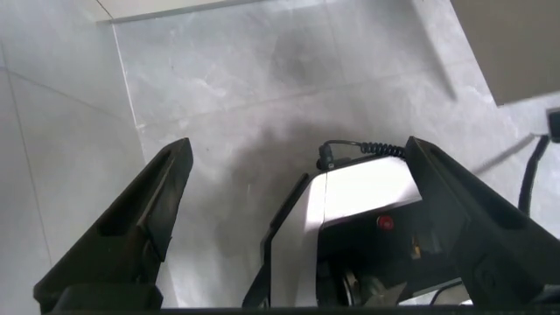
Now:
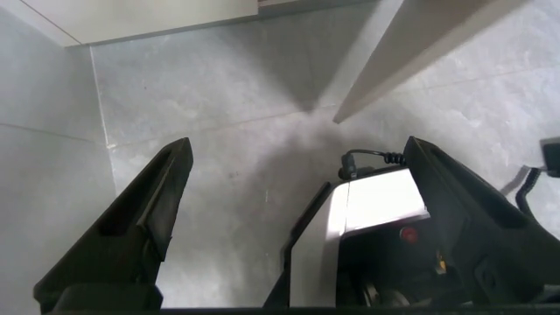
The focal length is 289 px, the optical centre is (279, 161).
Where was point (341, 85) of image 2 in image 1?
[365, 62]
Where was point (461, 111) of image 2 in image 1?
[475, 86]
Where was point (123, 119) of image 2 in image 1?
[151, 99]
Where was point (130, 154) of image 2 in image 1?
[161, 134]
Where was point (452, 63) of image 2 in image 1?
[466, 41]
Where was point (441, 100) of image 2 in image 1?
[457, 76]
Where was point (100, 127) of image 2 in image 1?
[128, 107]
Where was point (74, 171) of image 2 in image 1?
[115, 149]
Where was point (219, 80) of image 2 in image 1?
[247, 58]
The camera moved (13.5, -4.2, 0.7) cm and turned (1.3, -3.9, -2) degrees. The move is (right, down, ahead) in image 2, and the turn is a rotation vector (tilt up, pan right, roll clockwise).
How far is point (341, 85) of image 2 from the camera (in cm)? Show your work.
Match in image 1: (365, 62)
Lens distortion: small
Corrected for the turn = (365, 62) rotated by (-1.3, 3.9, 2) degrees = (390, 71)
Shift in x = 390 - 341 = 49 px
Pixels from centre = 390 - 279 = 111 px
Depth = (focal length * move right - pixels from centre * move ahead) / shift = (289 * 13.5 - 111 * 0.7) / 49 = (3901.5 - 77.7) / 49 = 3823.8 / 49 = 78.0 cm
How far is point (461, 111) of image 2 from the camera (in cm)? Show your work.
Match in image 1: (475, 86)
Lens distortion: small
Corrected for the turn = (475, 86) rotated by (-1.3, 3.9, 2) degrees = (507, 97)
Shift in x = 507 - 461 = 46 px
Pixels from centre = 507 - 279 = 228 px
Depth = (focal length * move right - pixels from centre * move ahead) / shift = (289 * 13.5 - 228 * 0.7) / 46 = (3901.5 - 159.6) / 46 = 3741.9 / 46 = 81.3 cm
